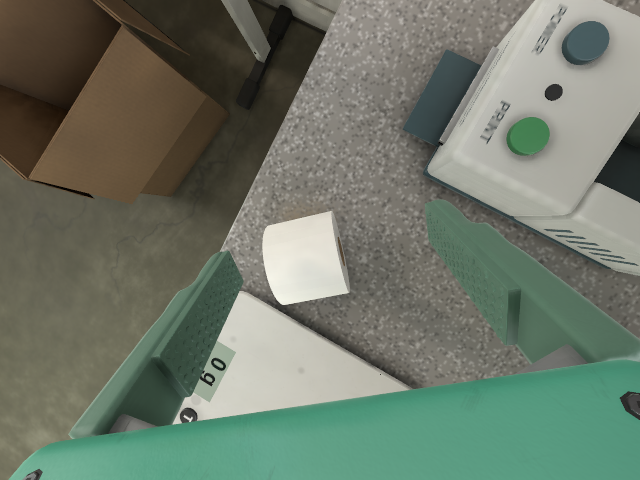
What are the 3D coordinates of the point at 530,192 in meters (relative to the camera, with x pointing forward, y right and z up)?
(0.162, 0.126, 0.028)

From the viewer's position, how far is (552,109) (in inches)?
6.16

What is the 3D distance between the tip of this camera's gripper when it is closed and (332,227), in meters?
0.051

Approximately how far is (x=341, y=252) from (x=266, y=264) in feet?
0.200

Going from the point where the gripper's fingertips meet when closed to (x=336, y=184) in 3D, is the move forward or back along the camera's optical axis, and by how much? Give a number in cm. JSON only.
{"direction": "forward", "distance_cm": 10.6}

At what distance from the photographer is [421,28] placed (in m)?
0.233

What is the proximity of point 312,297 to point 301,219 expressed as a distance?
6.1 centimetres

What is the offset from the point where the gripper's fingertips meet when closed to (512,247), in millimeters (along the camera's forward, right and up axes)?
(-60, 57, 1)

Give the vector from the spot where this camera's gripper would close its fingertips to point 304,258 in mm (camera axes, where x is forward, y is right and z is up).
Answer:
(47, -15, -10)

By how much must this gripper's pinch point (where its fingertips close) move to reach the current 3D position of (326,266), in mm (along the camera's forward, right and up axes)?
(45, 1, -16)

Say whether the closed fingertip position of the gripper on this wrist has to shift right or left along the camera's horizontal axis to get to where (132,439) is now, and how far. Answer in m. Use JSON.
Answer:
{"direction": "left", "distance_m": 0.038}

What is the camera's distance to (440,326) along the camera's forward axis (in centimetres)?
25.0

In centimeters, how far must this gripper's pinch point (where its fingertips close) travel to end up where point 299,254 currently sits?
5.1

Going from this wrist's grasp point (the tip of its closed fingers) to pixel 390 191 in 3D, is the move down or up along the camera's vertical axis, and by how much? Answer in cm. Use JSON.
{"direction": "up", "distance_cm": 4.7}

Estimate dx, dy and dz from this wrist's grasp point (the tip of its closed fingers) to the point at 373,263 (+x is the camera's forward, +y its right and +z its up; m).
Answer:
(0.107, 0.046, -0.019)

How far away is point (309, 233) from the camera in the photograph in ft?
0.648

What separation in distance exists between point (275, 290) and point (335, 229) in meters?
0.066

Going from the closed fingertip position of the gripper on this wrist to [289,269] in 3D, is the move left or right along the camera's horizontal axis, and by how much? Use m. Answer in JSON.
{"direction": "left", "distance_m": 0.026}

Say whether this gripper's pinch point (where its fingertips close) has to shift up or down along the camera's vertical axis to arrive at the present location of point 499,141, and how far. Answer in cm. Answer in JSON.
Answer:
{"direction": "up", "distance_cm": 6.2}

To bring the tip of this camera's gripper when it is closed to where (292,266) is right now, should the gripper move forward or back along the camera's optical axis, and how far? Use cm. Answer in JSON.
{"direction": "forward", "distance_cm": 4.8}
